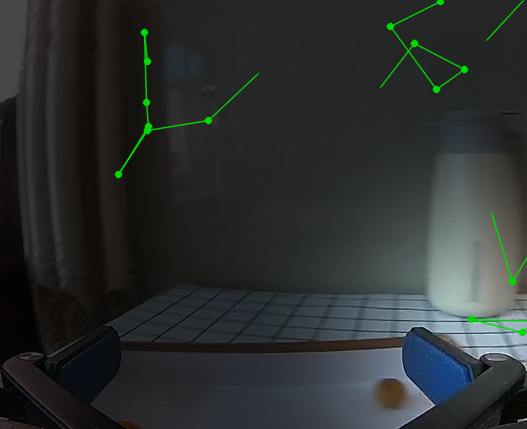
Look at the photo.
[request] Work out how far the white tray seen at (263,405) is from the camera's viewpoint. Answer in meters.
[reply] It's 0.345 meters away.
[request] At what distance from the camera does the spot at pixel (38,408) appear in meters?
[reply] The camera is 0.071 meters from the spot at pixel (38,408).
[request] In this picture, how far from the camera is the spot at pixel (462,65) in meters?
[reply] About 0.586 meters.
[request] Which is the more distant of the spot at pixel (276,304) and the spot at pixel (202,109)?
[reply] The spot at pixel (202,109) is more distant.
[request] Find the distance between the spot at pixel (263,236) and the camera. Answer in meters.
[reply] Depth: 0.718 meters.
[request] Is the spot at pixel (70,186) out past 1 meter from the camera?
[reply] no
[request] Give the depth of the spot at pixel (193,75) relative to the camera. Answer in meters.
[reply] About 0.731 meters.
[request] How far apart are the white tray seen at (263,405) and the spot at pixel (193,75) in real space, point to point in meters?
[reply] Looks like 0.578 meters.
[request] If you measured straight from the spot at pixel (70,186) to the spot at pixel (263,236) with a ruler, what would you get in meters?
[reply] Estimated: 0.339 meters.
